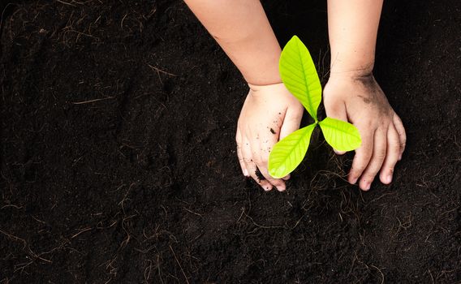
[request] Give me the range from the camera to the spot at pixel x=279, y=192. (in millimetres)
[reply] Close to 941 mm.
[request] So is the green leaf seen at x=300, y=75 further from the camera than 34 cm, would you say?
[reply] Yes
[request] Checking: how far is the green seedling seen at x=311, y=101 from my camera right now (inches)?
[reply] Depth: 32.9 in.
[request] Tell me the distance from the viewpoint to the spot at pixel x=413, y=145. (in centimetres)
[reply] About 93.6 cm from the camera.
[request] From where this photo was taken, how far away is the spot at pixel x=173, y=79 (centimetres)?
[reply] The spot at pixel x=173, y=79 sits about 97.5 cm away.
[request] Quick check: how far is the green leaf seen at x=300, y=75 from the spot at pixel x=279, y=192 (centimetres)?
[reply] approx 16.5 cm
